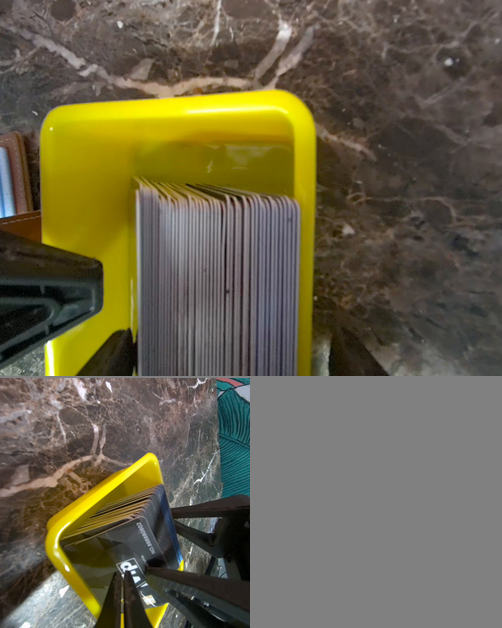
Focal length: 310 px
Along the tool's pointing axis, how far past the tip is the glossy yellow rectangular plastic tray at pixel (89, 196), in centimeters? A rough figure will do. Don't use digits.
four centimetres

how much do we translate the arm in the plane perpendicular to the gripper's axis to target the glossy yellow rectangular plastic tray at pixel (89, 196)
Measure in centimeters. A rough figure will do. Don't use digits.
five centimetres left / three centimetres up

